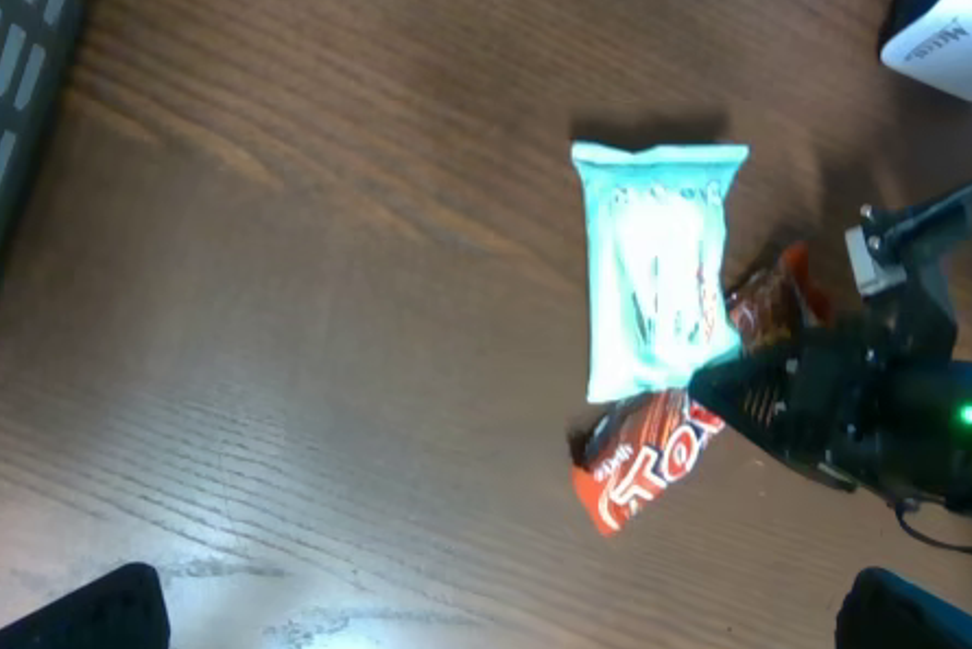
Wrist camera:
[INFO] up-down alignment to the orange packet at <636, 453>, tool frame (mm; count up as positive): -135
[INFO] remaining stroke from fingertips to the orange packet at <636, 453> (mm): 237
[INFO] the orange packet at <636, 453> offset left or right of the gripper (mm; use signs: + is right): 72
